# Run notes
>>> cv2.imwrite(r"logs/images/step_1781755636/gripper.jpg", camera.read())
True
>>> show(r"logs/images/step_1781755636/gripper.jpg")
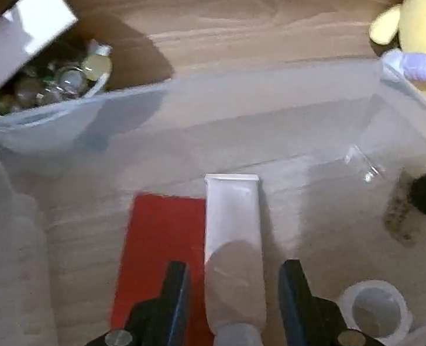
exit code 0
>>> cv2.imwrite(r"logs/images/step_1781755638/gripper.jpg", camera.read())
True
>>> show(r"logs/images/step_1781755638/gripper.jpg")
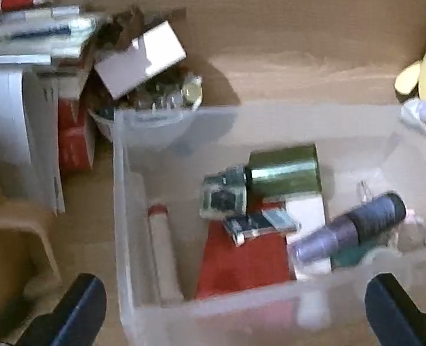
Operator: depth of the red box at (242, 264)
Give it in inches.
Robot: 8.5 inches
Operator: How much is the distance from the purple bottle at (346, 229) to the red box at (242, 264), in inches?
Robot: 2.8 inches
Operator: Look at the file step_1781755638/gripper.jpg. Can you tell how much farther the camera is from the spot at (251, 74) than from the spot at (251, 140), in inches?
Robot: 4.3 inches
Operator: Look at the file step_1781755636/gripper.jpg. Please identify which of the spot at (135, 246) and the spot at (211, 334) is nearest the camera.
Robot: the spot at (211, 334)
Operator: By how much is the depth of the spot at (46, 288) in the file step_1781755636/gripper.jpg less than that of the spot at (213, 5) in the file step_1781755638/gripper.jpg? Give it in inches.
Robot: 6.4 inches
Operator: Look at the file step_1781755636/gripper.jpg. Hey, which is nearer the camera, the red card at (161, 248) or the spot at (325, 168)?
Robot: the red card at (161, 248)
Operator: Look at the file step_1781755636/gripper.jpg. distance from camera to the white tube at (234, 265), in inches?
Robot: 6.8 inches
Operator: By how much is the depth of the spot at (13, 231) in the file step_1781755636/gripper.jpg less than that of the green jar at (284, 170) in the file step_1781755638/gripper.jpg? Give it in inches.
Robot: 3.9 inches
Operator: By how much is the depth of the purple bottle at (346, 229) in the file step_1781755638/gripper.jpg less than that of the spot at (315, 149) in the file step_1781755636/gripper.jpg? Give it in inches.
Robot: 1.5 inches
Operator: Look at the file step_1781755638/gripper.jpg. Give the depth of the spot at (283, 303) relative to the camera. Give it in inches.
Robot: 5.9 inches
